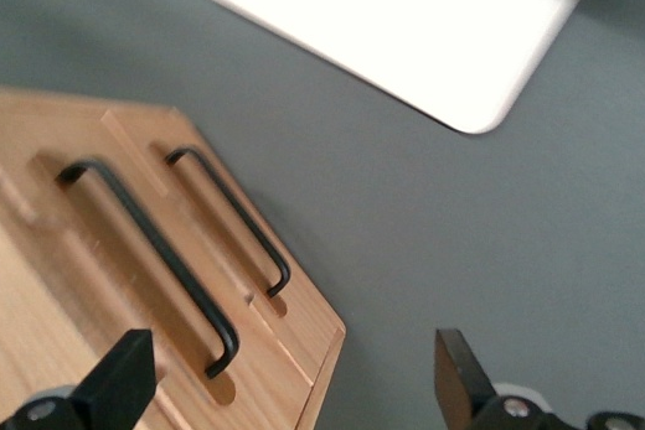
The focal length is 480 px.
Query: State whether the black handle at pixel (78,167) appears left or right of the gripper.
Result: Left
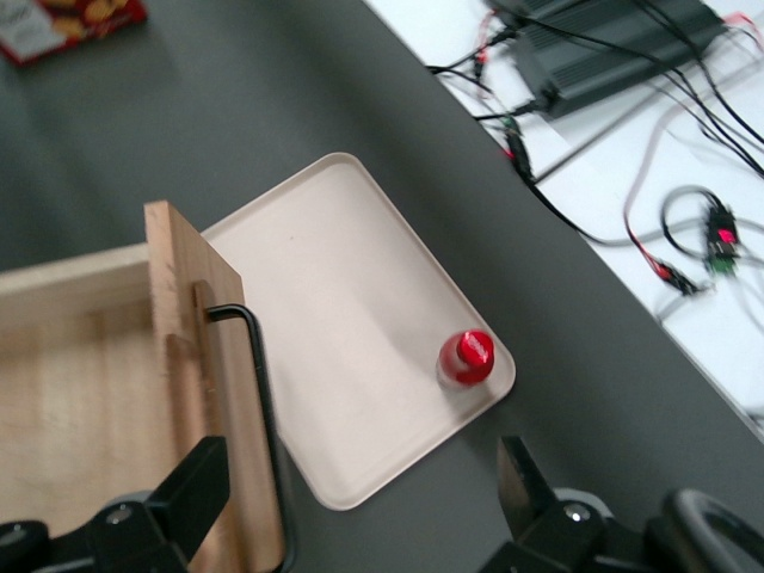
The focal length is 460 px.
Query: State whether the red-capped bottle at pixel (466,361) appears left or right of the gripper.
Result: Right
